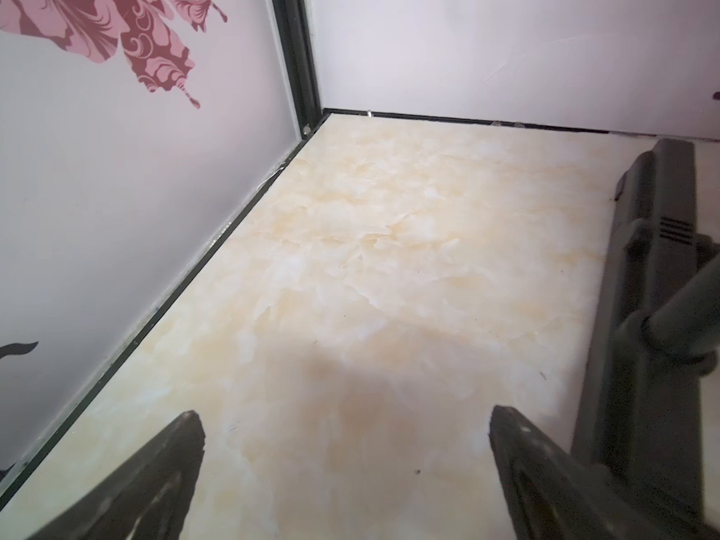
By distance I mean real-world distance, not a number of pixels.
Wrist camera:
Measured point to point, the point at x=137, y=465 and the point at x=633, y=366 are 20.8 cm apart.
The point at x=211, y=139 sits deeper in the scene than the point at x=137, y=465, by 24.0 cm.
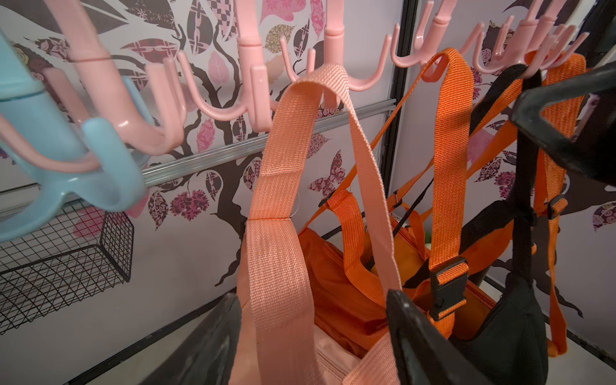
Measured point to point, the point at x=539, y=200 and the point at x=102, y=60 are 39.1 cm apart.
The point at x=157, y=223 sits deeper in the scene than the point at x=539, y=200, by 25.9 cm.
